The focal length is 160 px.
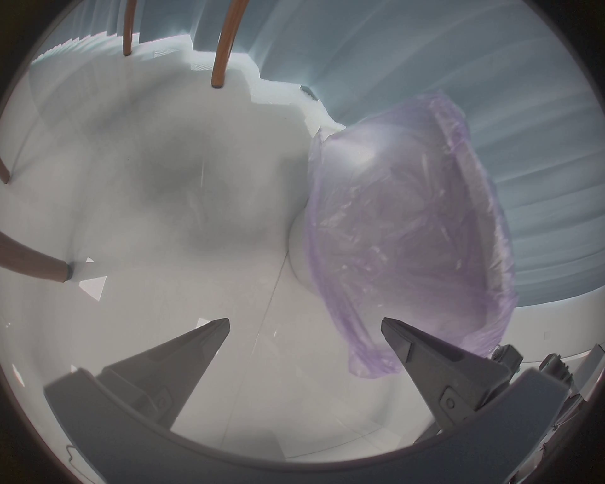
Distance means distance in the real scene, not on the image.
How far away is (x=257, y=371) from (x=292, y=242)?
22.9 centimetres

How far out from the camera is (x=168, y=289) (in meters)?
0.179

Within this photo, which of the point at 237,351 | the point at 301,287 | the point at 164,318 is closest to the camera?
the point at 164,318

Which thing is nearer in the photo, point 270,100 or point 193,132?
point 193,132

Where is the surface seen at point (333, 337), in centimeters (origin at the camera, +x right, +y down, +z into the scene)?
(6.4, 19.1, 30.3)

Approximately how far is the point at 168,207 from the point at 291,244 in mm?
202

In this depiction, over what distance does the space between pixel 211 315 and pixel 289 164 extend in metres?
0.301

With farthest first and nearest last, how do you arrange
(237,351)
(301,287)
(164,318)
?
(301,287), (237,351), (164,318)

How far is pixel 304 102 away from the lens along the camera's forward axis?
37.6cm

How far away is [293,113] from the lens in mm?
342

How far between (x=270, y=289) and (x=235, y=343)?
0.105m

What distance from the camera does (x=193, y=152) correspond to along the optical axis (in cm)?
21.8

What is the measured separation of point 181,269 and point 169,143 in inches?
8.05

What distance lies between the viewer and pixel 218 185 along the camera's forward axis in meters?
0.232

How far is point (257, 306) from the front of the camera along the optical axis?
0.814 feet

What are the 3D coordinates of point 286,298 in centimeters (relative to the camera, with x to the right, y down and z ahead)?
(-2.7, 9.7, 27.8)

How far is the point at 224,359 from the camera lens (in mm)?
205

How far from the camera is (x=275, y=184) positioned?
0.287 metres

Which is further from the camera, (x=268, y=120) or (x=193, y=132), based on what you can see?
(x=268, y=120)

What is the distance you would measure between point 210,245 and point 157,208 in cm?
9.5

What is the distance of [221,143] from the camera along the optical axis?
24.4 centimetres

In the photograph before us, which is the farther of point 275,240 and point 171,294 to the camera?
point 275,240

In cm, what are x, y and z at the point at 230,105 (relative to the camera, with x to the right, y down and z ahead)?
(-15.1, -29.2, 26.4)
